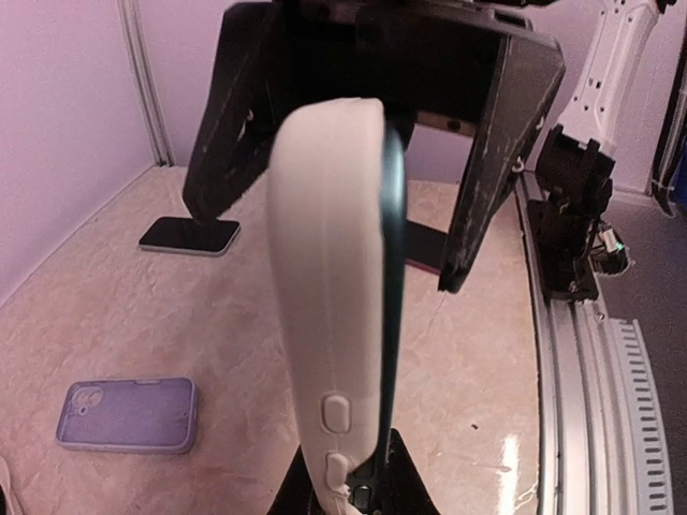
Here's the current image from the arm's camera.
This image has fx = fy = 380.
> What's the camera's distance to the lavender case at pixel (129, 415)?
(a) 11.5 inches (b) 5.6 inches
(a)
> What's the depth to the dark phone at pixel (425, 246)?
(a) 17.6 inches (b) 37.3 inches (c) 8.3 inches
(a)
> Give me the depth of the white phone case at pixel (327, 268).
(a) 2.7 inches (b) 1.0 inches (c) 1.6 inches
(c)
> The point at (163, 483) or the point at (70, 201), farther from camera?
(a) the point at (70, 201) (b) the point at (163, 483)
(a)
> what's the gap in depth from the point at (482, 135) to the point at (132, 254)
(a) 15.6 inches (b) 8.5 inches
(a)
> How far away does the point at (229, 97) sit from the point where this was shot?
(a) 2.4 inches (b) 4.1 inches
(b)
